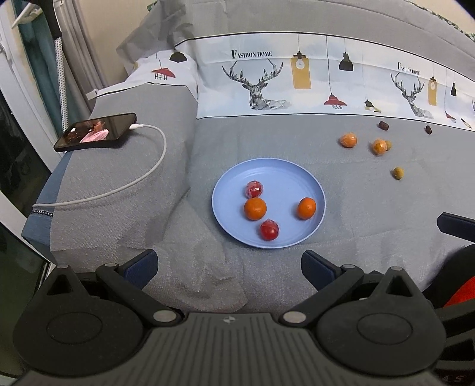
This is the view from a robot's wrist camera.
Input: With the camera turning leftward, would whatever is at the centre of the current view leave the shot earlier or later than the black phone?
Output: earlier
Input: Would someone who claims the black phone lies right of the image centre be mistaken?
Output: yes
